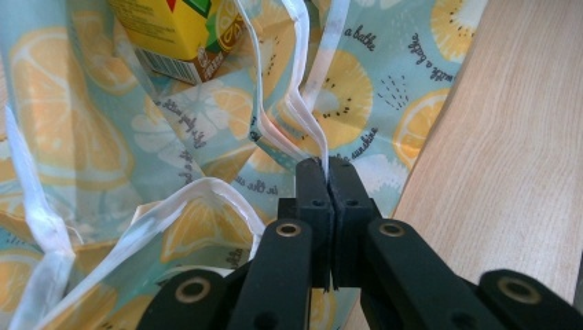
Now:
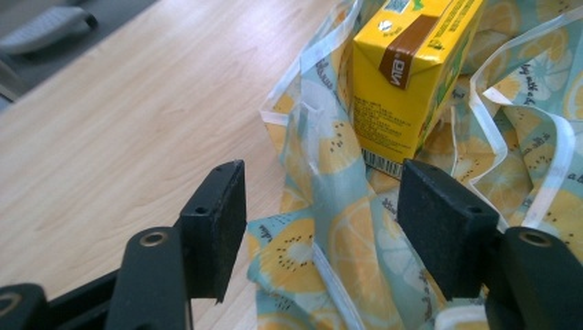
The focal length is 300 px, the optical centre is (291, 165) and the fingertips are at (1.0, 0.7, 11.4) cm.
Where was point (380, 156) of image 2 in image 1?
[163, 55]
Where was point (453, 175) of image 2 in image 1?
[259, 69]
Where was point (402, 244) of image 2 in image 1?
[166, 128]
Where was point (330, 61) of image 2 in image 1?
out of view
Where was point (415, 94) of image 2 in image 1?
out of view
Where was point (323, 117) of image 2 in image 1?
out of view
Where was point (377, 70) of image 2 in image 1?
out of view
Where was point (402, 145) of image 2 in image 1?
[165, 28]
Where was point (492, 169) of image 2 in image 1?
[297, 46]
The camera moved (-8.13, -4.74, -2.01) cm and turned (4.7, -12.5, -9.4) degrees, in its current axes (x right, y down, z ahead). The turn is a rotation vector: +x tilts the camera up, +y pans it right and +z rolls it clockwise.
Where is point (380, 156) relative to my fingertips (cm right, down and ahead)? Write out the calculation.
Same point in image 1: (163, 55)
Lens distortion: small
Corrected for the turn = (163, 55) rotated by (-4.7, 12.5, 9.4) degrees = (253, 75)
Parallax in x = 253 - 380 = -127 px
Pixels from centre = 253 - 291 = -38 px
Depth = (focal length * move right - pixels from centre * move ahead) / parallax = (300 * (-8.13) - (-38) * (-2.01)) / (-127) = (-2439 - 76.38) / (-127) = -2515.38 / (-127) = 19.8 cm
Right of the camera = (x - centre x) * depth / focal length = (380 - 291) * 19.8 / 300 = 5.9 cm
Down from the camera = (y - centre y) * depth / focal length = (156 - 165) * 19.8 / 300 = -0.6 cm
Offset = (right, down, depth) - fingertips = (5.9, -0.6, 19.8) - (1.0, 0.7, 11.4) = (4.9, -1.3, 8.4) cm
Would closing now pinch that exact spot? no
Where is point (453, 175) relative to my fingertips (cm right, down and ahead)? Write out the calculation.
Same point in image 1: (259, 69)
Lens distortion: small
Corrected for the turn = (259, 69) rotated by (-4.7, 12.5, 9.4) degrees = (338, 96)
Parallax in x = 338 - 453 = -115 px
Pixels from centre = 338 - 291 = 47 px
Depth = (focal length * move right - pixels from centre * move ahead) / parallax = (300 * (-8.13) - 47 * (-2.01)) / (-115) = (-2439 - (-94.47)) / (-115) = -2344.53 / (-115) = 20.4 cm
Right of the camera = (x - centre x) * depth / focal length = (453 - 291) * 20.4 / 300 = 11.0 cm
Down from the camera = (y - centre y) * depth / focal length = (175 - 165) * 20.4 / 300 = 0.7 cm
Offset = (right, down, depth) - fingertips = (11.0, 0.7, 20.4) - (1.0, 0.7, 11.4) = (10.0, 0.0, 9.0) cm
Would closing now pinch that exact spot? no
